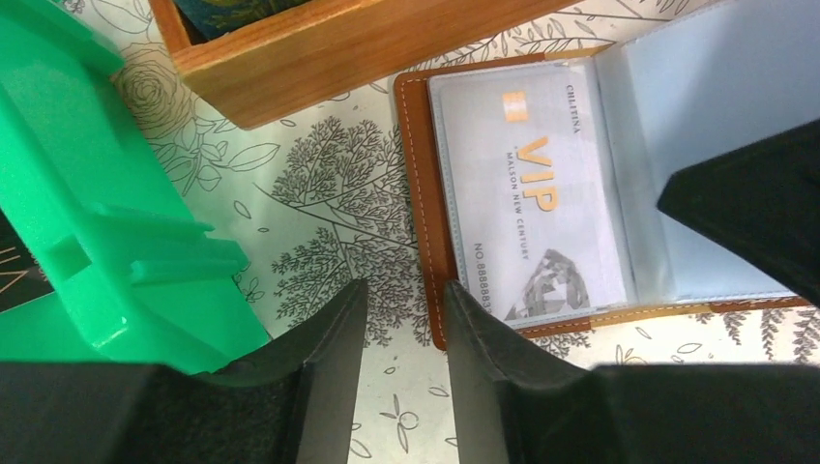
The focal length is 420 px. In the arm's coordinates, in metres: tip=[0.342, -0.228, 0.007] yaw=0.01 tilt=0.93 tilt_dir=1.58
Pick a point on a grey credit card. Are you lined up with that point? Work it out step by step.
Grey credit card: pixel (534, 213)
Where the gripper would land if lowered straight down: (406, 287)
Offset right in the image ≈ 0.047 m
Offset up in the image ≈ 0.028 m
Image right, in the arm's axes = (cos(yaw), sin(yaw)) = (cos(0.01), sin(0.01)) = (1.000, 0.010)
Image up, in the arm's axes = (-sin(yaw), cos(yaw)) = (-0.010, 1.000)
Move = offset right × image right + offset up × image up = 0.047 × (1.000, 0.010) + 0.028 × (-0.010, 1.000) = (0.047, 0.028) m
Target = tip + move = (0.342, -0.228) + (0.047, 0.028) = (0.389, -0.200) m
Length of the move = √(0.047² + 0.028²) = 0.055 m
Lined up (within 0.02 m)? 0.055 ≥ 0.02, so no
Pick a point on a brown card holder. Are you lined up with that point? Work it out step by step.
Brown card holder: pixel (411, 92)
Where the gripper would land if lowered straight down: (406, 287)
Offset right in the image ≈ 0.001 m
Offset up in the image ≈ 0.074 m
Image right, in the arm's axes = (cos(yaw), sin(yaw)) = (cos(0.01), sin(0.01)) = (1.000, 0.010)
Image up, in the arm's axes = (-sin(yaw), cos(yaw)) = (-0.010, 1.000)
Move = offset right × image right + offset up × image up = 0.001 × (1.000, 0.010) + 0.074 × (-0.010, 1.000) = (0.000, 0.074) m
Target = tip + move = (0.342, -0.228) + (0.000, 0.074) = (0.342, -0.154) m
Length of the move = √(0.000² + 0.074²) = 0.074 m
Lined up (within 0.02 m)? 0.074 ≥ 0.02, so no
